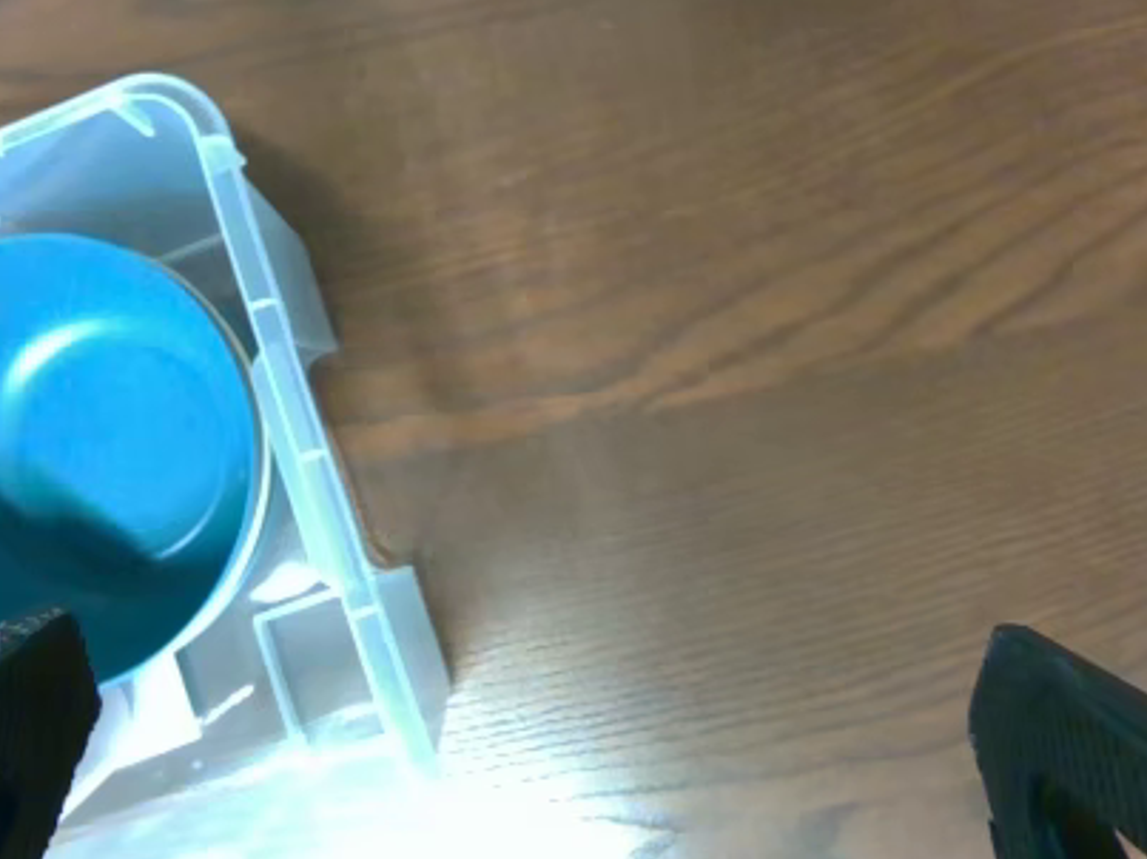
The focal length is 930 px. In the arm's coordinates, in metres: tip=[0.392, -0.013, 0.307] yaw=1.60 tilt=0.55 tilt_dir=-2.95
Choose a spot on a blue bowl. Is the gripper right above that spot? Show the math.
Blue bowl: pixel (44, 456)
Going straight down, the gripper lands at: (590, 514)
Error right in the picture ≈ -0.233 m
Error up in the picture ≈ 0.023 m
Picture right, in the arm's axes = (cos(yaw), sin(yaw)) = (cos(1.60), sin(1.60)) = (-0.029, 1.000)
Picture up, in the arm's axes = (-sin(yaw), cos(yaw)) = (-1.000, -0.029)
Move = error right · picture right + error up · picture up = -0.233 · (-0.029, 1.000) + 0.023 · (-1.000, -0.029) = (-0.016, -0.234) m
Target = tip + move = (0.392, -0.013) + (-0.016, -0.234) = (0.376, -0.247) m
Distance to move = √((-0.016)² + (-0.234)²) = 0.235 m
Lined up (within 0.02 m)? 0.235 ≥ 0.02, so no
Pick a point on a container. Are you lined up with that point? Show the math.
Container: pixel (283, 729)
Going straight down, the gripper lands at: (590, 514)
Error right in the picture ≈ -0.137 m
Error up in the picture ≈ -0.098 m
Picture right, in the arm's axes = (cos(yaw), sin(yaw)) = (cos(1.60), sin(1.60)) = (-0.029, 1.000)
Picture up, in the arm's axes = (-sin(yaw), cos(yaw)) = (-1.000, -0.029)
Move = error right · picture right + error up · picture up = -0.137 · (-0.029, 1.000) + (-0.098) · (-1.000, -0.029) = (0.102, -0.134) m
Target = tip + move = (0.392, -0.013) + (0.102, -0.134) = (0.494, -0.147) m
Distance to move = √(0.102² + (-0.134)²) = 0.168 m
Lined up (within 0.02 m)? 0.168 ≥ 0.02, so no
